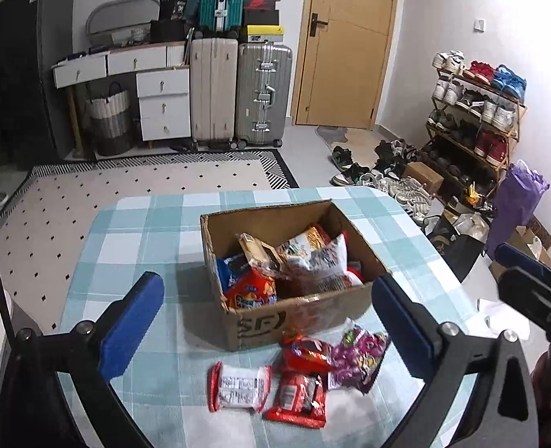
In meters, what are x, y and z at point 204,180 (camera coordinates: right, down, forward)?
(-0.401, -0.244, 1.360)

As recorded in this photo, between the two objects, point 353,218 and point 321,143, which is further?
point 321,143

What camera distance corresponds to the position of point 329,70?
1.889m

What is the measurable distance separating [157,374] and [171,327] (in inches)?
2.82

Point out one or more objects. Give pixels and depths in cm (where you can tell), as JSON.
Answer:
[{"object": "open cardboard box", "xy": [315, 314], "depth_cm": 27.0}, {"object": "door", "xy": [348, 37], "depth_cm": 169.1}, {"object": "blue checked cloth", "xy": [144, 232], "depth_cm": 42.2}, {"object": "patterned rug", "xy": [132, 187], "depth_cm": 123.6}, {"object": "shoe rack", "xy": [474, 110]}]

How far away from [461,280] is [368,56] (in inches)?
81.03

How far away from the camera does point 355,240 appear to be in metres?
0.339

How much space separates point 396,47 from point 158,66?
2177 millimetres

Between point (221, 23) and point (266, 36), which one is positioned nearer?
point (221, 23)

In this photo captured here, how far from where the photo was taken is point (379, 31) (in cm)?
167.9

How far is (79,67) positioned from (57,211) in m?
0.899

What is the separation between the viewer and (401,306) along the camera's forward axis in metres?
0.086

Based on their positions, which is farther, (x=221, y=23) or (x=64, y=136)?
(x=64, y=136)

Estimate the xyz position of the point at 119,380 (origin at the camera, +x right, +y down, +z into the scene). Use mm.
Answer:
(-193, 204, 224)

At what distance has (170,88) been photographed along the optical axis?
1299 millimetres

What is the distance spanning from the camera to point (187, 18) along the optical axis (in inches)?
43.73

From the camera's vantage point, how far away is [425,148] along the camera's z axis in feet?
5.120

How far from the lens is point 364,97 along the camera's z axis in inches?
84.71
